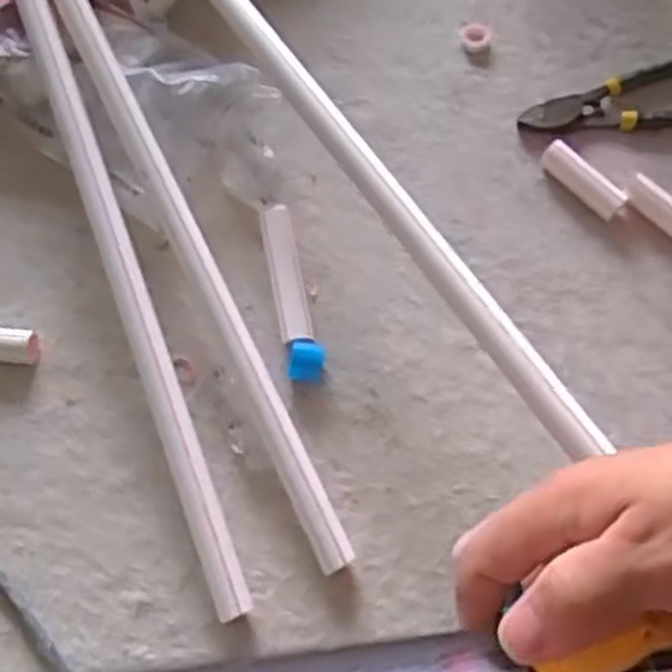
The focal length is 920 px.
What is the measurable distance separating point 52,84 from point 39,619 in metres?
0.34

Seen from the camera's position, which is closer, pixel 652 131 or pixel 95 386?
pixel 95 386

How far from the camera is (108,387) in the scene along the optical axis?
0.58 metres

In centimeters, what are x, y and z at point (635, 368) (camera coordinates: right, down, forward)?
(18.8, 2.0, 58.6)

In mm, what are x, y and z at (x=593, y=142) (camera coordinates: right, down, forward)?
(179, -135, 639)

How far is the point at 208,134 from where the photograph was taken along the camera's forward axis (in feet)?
2.08

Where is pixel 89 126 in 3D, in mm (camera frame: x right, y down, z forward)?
(-162, -138, 598)

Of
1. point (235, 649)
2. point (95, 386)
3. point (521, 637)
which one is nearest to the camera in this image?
point (521, 637)

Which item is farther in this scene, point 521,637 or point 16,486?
point 16,486

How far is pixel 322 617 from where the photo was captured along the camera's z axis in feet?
1.76

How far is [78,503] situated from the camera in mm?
555

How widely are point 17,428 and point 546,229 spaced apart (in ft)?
1.20

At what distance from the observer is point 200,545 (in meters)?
0.54

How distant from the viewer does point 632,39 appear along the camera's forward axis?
686mm

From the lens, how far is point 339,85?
25.97 inches

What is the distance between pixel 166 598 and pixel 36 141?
316mm

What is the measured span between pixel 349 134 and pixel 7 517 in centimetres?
30.3

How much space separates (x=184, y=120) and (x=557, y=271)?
0.27 metres

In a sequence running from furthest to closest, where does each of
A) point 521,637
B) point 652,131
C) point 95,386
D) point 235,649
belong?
point 652,131 > point 95,386 > point 235,649 > point 521,637

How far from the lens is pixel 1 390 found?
0.58 metres

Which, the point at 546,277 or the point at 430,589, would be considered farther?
the point at 546,277

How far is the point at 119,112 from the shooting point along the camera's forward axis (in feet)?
1.98

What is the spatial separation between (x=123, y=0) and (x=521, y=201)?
0.32 metres
